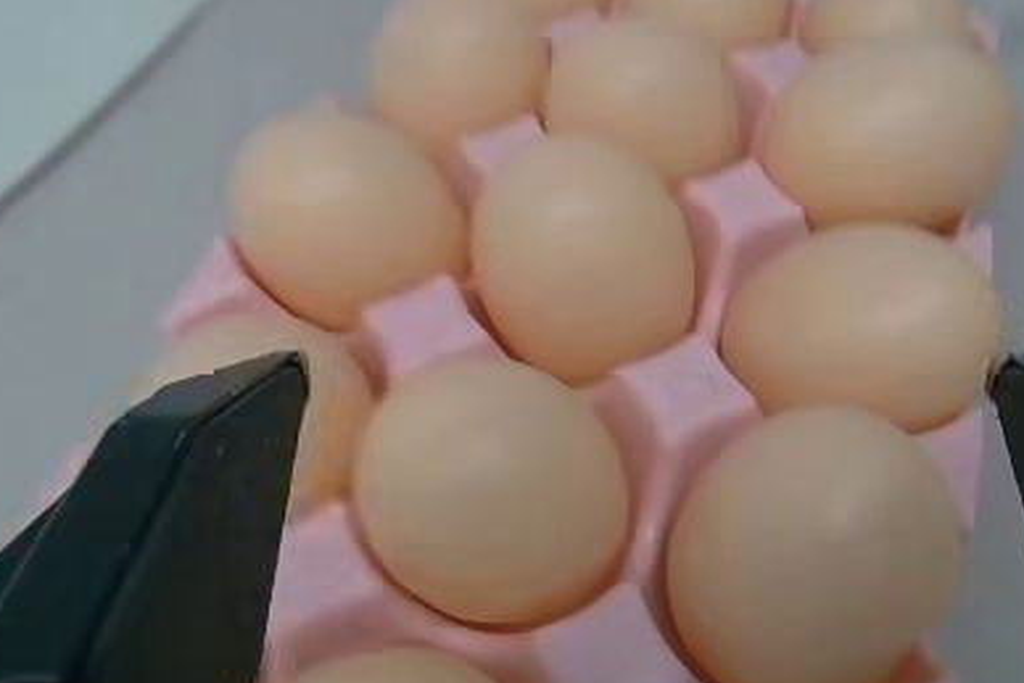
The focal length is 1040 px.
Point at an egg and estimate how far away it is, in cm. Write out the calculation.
Position in the image: (811, 555)
Edge pixels: (704, 669), (917, 445)
Size in pixels = sqrt((917 - 704)^2 + (669 - 445)^2) = 309 px
Physical size ≈ 4.3 cm
Depth = focal length * physical size / size in pixels = 1040 * 4.3 / 309 = 14.5 cm
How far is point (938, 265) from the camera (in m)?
0.17
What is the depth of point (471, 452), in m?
0.14
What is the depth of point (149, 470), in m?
0.07
